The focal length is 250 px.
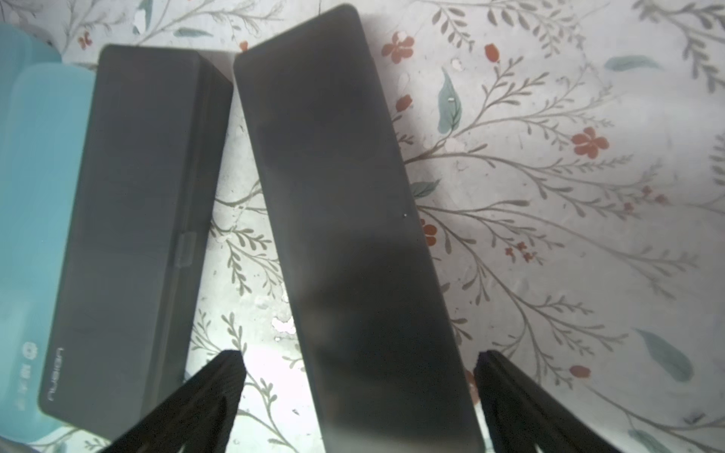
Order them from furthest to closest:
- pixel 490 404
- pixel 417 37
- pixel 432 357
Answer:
pixel 417 37
pixel 432 357
pixel 490 404

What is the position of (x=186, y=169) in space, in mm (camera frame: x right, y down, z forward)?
(-91, -27, 134)

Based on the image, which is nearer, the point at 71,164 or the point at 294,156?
the point at 294,156

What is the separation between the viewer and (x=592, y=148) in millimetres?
123

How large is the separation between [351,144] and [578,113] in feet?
0.369

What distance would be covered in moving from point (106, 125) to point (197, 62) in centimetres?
6.4

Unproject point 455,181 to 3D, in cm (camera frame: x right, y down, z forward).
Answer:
(5.0, -2.1, 13.3)

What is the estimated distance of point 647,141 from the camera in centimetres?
11.9

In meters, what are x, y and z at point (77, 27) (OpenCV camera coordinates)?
(-0.207, -0.135, 0.186)

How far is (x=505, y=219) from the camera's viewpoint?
5.03 inches

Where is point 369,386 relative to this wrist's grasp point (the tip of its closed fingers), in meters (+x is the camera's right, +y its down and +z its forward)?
(0.004, 0.019, 0.022)

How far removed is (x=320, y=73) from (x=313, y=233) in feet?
0.251

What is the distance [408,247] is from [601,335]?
99mm

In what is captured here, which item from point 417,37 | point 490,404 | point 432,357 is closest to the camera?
point 490,404

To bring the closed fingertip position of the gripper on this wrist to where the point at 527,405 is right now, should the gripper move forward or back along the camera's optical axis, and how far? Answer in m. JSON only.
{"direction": "back", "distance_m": 0.023}

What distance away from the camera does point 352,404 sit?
0.387 feet

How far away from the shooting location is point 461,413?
0.111 m

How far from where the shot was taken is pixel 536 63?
12.9cm

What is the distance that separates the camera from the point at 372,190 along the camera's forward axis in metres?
0.120

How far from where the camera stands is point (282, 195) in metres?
0.127

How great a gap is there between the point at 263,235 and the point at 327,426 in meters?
0.097

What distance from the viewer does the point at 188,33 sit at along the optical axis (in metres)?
0.168

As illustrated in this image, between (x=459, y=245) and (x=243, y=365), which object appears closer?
(x=243, y=365)

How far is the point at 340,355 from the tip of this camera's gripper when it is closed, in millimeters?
27

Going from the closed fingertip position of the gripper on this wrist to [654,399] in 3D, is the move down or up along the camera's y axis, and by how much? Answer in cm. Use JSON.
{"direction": "down", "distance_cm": 2.3}

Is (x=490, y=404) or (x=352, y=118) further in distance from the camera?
(x=352, y=118)

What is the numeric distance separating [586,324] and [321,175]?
5.61 inches
